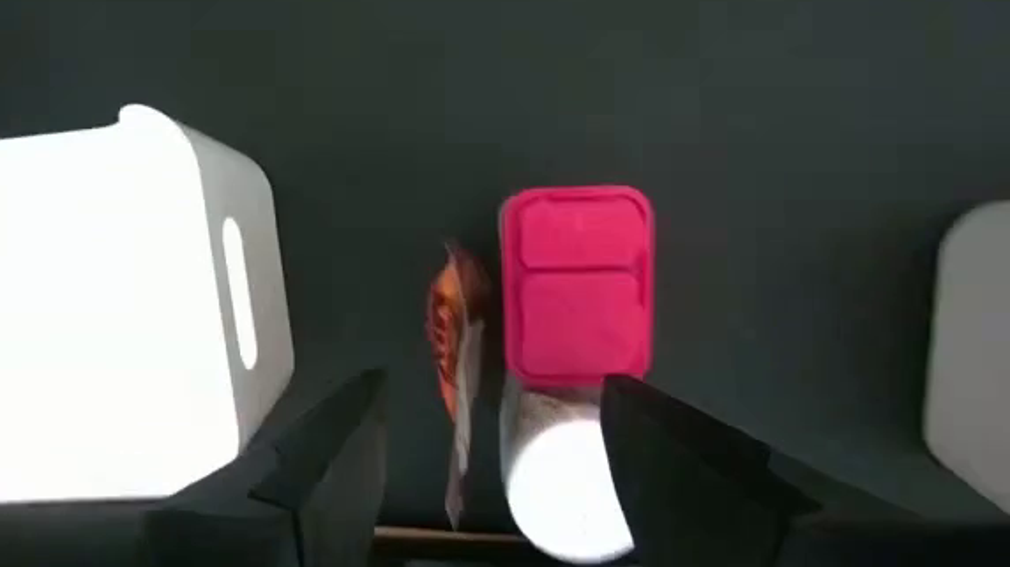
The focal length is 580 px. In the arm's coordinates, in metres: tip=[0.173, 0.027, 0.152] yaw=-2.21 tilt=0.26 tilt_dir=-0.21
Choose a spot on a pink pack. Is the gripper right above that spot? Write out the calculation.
Pink pack: at (576, 230)
Going straight down, the gripper lands at: (505, 318)
Offset right in the image ≈ 0.022 m
Offset up in the image ≈ 0.029 m
Image right, in the arm's axes = (cos(yaw), sin(yaw)) = (cos(-2.21), sin(-2.21)) = (-0.597, -0.803)
Image up, in the arm's axes = (-sin(yaw), cos(yaw)) = (0.803, -0.597)
Move = offset right · image right + offset up · image up = 0.022 · (-0.597, -0.803) + 0.029 · (0.803, -0.597) = (0.010, -0.035) m
New position = tip + move = (0.173, 0.027) + (0.010, -0.035) = (0.183, -0.008) m
Length of the move = √(0.010² + (-0.035)²) = 0.036 m
Lined up (within 0.02 m)? 0.036 ≥ 0.02, so no
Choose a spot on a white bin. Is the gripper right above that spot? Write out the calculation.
White bin: at (85, 359)
Going straight down, the gripper lands at: (505, 318)
Offset right in the image ≈ -0.156 m
Offset up in the image ≈ -0.019 m
Image right, in the arm's axes = (cos(yaw), sin(yaw)) = (cos(-2.21), sin(-2.21)) = (-0.597, -0.803)
Image up, in the arm's axes = (-sin(yaw), cos(yaw)) = (0.803, -0.597)
Move = offset right · image right + offset up · image up = -0.156 · (-0.597, -0.803) + (-0.019) · (0.803, -0.597) = (0.078, 0.137) m
New position = tip + move = (0.173, 0.027) + (0.078, 0.137) = (0.251, 0.164) m
Length of the move = √(0.078² + 0.137²) = 0.158 m
Lined up (within 0.02 m)? 0.158 ≥ 0.02, so no
